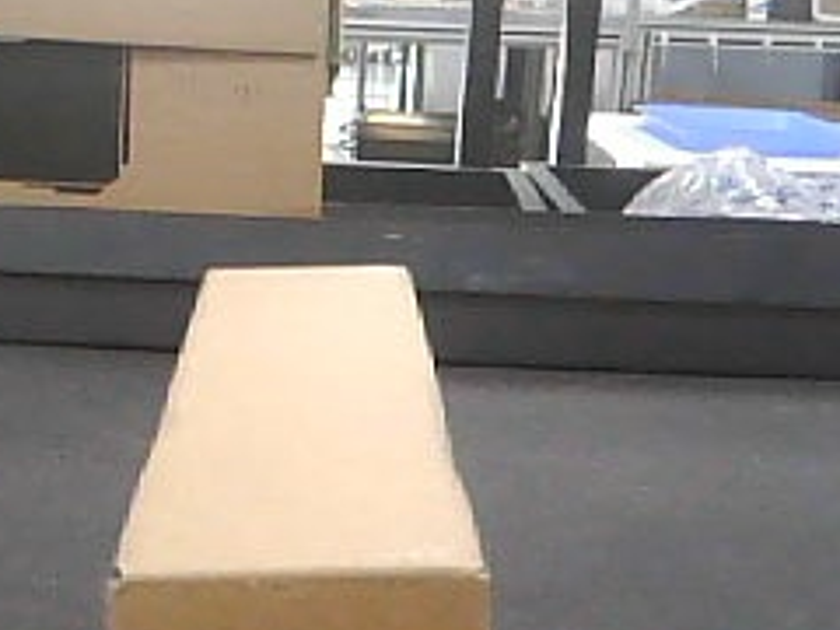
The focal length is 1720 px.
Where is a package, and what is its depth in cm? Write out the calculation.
Location: (302, 607)
Endpoints: (120, 556), (481, 556)
Size in pixels = 481 - 120 = 361 px
Real size ≈ 5.3 cm
Depth = focal length * real size / size in pixels = 1720 * 5.3 / 361 = 25.3 cm
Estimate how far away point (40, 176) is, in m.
0.977
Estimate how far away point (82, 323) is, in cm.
96.9
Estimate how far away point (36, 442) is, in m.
0.800
